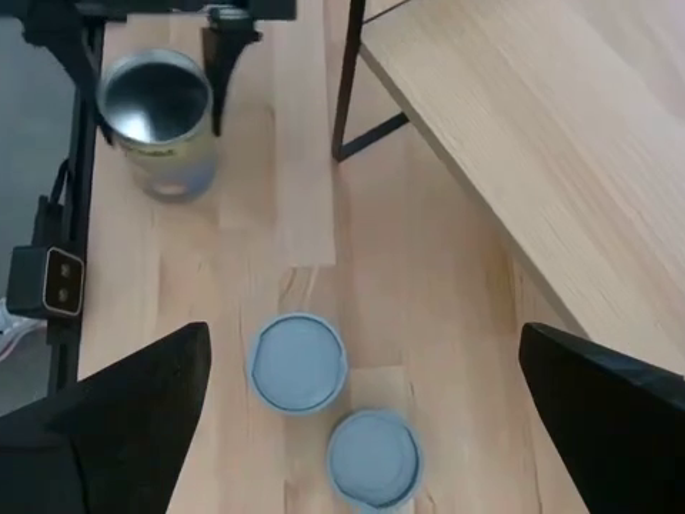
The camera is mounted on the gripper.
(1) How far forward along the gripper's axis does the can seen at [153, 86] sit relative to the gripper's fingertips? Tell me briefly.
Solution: Estimated 21.5 centimeters.
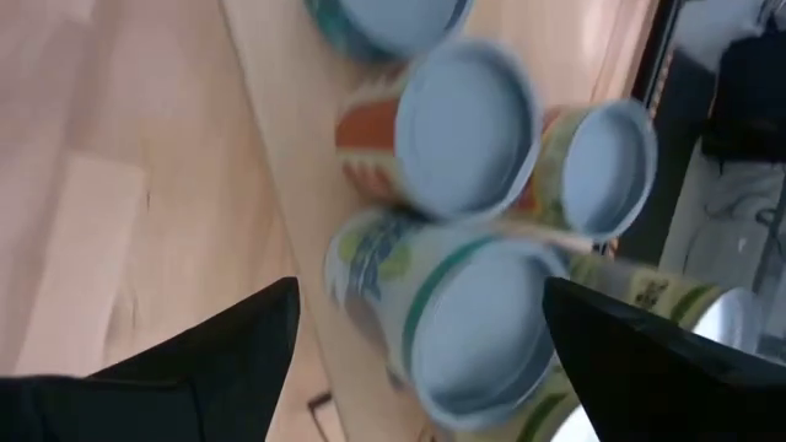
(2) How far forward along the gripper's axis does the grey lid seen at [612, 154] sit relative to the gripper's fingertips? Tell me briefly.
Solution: Estimated 9.5 centimeters.
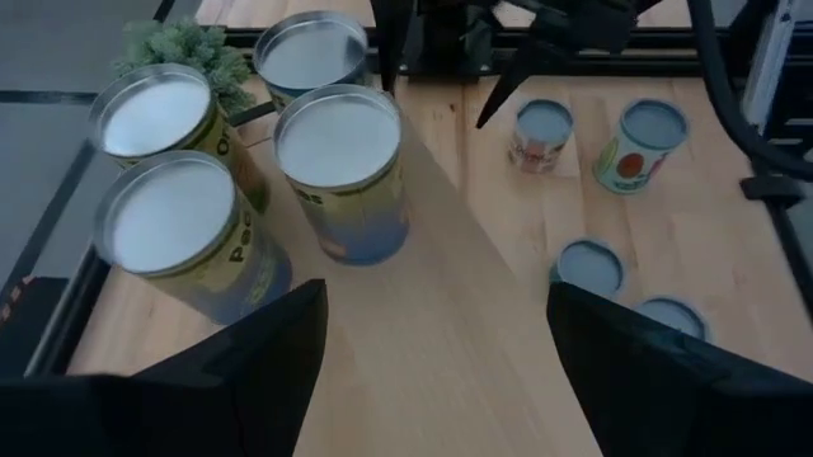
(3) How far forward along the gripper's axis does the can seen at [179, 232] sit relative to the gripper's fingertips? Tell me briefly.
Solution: Estimated 8.1 centimeters.
